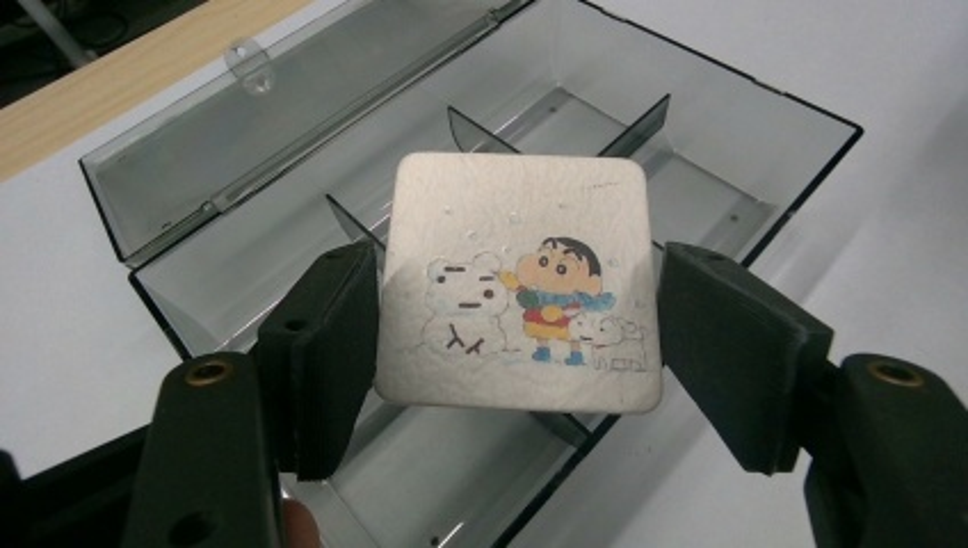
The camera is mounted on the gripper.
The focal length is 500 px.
Estimate the camera-relative 3D coordinates of the square cartoon card. Units: cm. Axes: x right, y down, z forward.
(0.6, 1.0, 9.1)
Locate the lid in 3D relative to the camera. Output x, y, z in cm, where the axes are x right, y down, z forward.
(-13.2, -5.0, 22.2)
